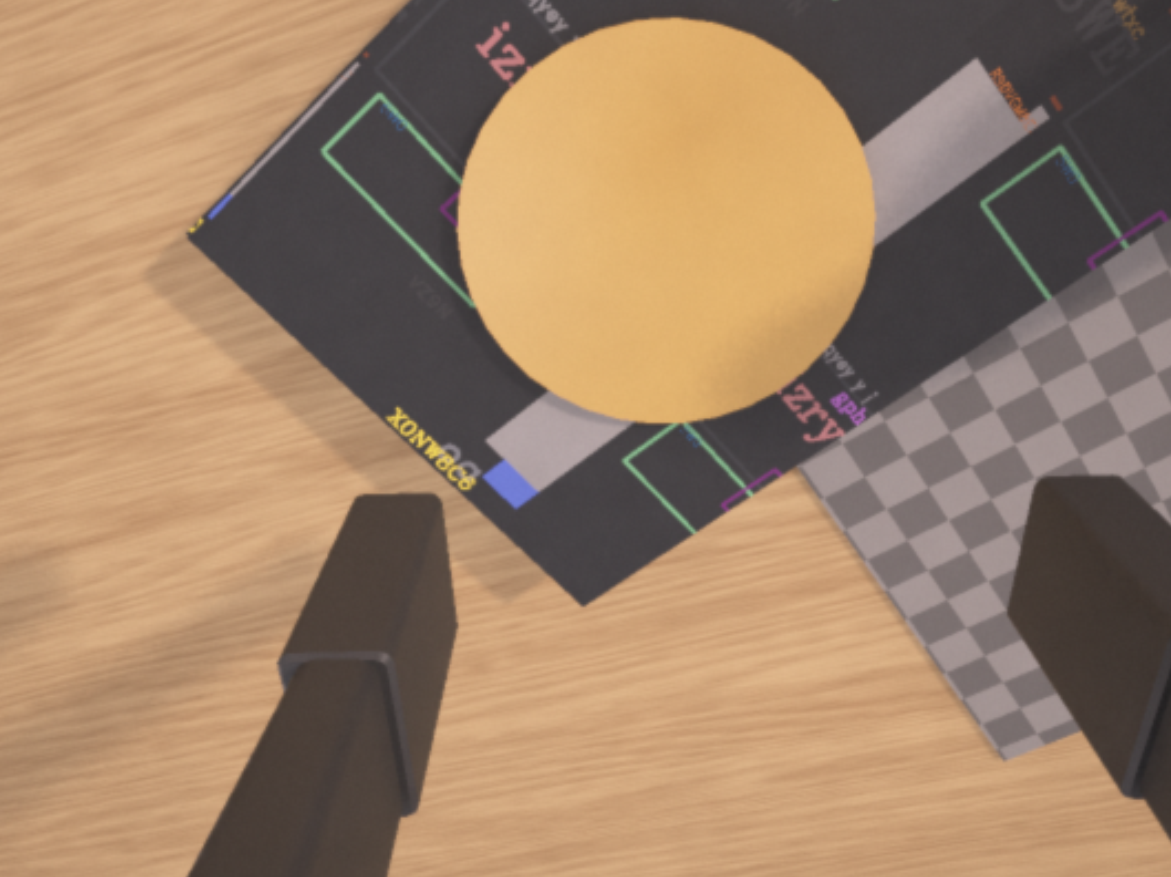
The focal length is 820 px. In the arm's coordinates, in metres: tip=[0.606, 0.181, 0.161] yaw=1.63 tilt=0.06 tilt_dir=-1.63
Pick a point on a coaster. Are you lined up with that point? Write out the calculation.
Coaster: pixel (667, 220)
Spot straight below the gripper: (693, 284)
Error right in the image ≈ -0.006 m
Error up in the image ≈ 0.014 m
Image right, in the arm's axes = (cos(yaw), sin(yaw)) = (cos(1.63), sin(1.63)) = (-0.059, 0.998)
Image up, in the arm's axes = (-sin(yaw), cos(yaw)) = (-0.998, -0.059)
Move = error right · image right + error up · image up = -0.006 · (-0.059, 0.998) + 0.014 · (-0.998, -0.059) = (-0.014, -0.007) m
New position = tip + move = (0.606, 0.181) + (-0.014, -0.007) = (0.592, 0.174) m
Length of the move = √((-0.014)² + (-0.007)²) = 0.016 m
Lined up (within 0.02 m)? 0.016 < 0.02, so yes
